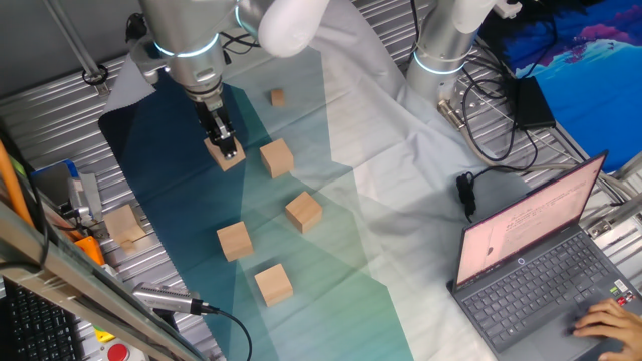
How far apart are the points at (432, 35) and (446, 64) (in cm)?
8.5
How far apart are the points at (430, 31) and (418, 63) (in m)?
0.10
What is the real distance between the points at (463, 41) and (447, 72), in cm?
9.5
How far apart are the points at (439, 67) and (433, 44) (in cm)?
6.6
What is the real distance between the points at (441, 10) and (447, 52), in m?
0.10
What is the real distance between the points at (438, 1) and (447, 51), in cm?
11.9
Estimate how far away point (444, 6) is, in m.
0.93
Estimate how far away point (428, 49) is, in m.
1.04
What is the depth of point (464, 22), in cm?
93.8
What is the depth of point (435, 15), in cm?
97.0
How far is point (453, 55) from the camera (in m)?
1.03
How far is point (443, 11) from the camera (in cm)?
94.1
